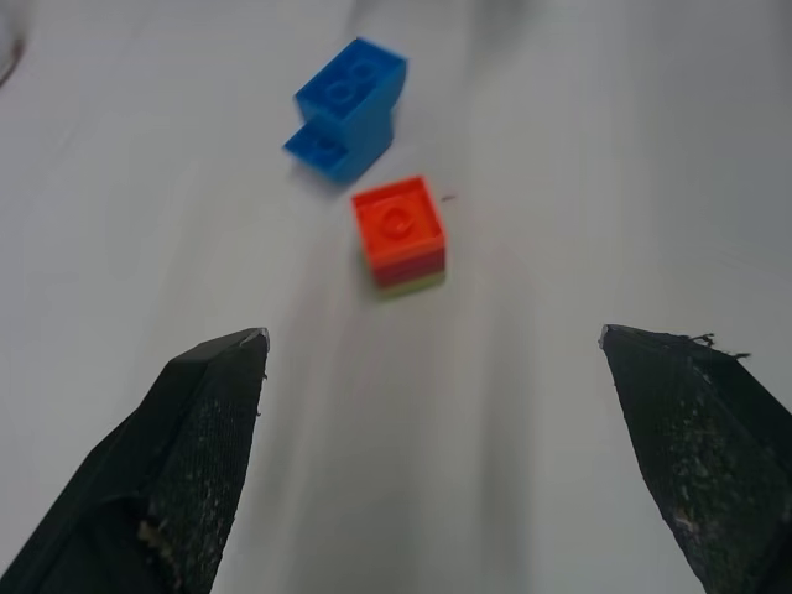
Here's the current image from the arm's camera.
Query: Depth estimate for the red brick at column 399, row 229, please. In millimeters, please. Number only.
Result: 183
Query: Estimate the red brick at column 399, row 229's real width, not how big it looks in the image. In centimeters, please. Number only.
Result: 3.1
